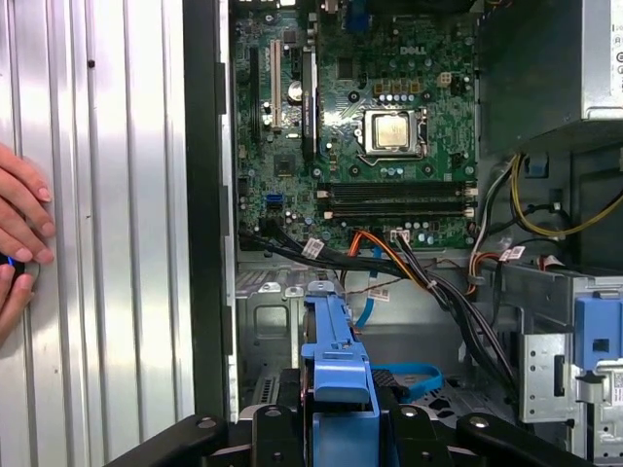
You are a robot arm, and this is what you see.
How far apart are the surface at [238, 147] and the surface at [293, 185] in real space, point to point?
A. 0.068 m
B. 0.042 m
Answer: A. 0.068 m
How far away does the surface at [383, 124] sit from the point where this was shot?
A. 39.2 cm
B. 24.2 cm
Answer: A. 39.2 cm
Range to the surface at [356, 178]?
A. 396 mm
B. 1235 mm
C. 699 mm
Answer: A. 396 mm
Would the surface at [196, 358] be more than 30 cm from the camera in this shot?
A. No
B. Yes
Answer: A. No
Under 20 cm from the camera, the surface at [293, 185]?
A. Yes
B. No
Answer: B. No
